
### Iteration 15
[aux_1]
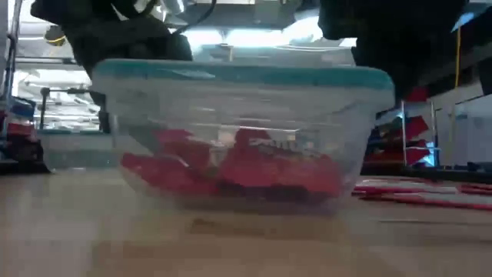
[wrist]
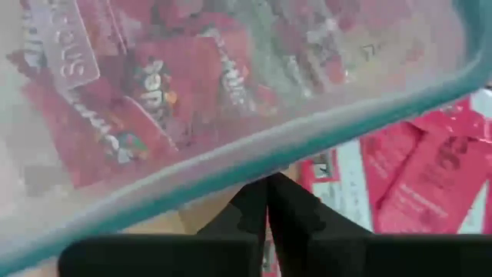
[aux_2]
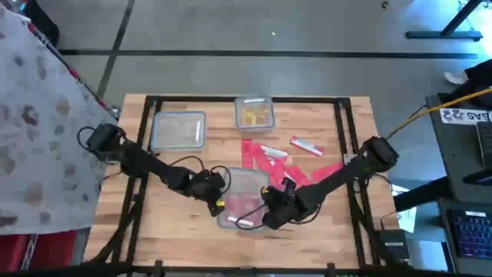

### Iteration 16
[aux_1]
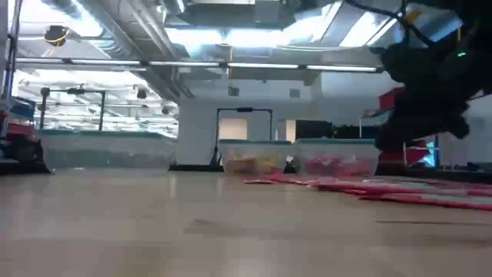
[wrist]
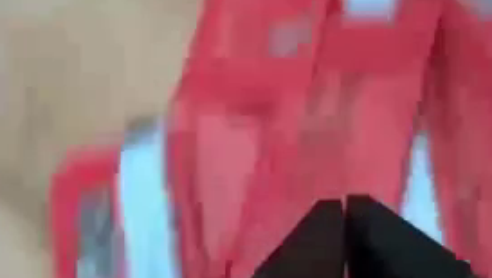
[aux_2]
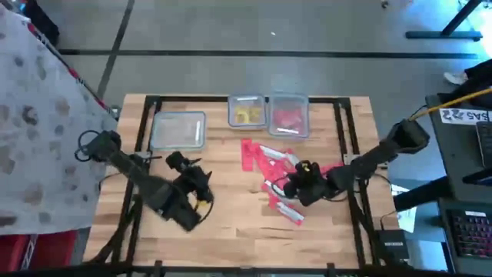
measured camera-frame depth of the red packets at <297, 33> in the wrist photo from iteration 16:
7.6 inches
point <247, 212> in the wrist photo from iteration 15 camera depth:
2.6 inches
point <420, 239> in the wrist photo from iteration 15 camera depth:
1.4 inches
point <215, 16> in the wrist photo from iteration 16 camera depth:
8.2 inches
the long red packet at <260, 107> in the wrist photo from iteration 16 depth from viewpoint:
7.3 inches
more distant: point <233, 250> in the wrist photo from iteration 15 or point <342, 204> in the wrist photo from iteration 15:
point <342, 204> in the wrist photo from iteration 15
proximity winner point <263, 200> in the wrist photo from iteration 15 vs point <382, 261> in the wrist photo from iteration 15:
point <382, 261> in the wrist photo from iteration 15
